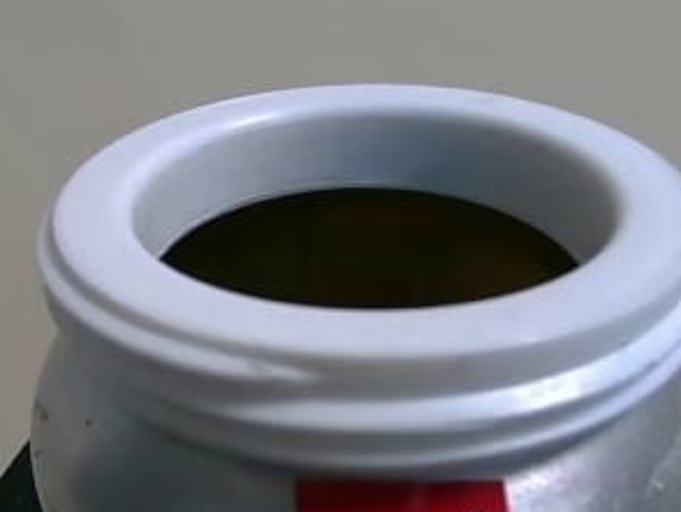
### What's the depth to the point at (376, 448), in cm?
Approximately 6.5 cm.

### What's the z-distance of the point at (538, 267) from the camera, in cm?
It's roughly 9.7 cm from the lens.

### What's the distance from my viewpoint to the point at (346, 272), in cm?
Roughly 10.4 cm from the viewpoint.

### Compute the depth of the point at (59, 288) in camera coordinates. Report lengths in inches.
Somewhere near 2.9 in.

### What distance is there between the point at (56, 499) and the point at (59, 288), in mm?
Best guess: 18 mm.

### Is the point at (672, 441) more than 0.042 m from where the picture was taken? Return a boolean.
true

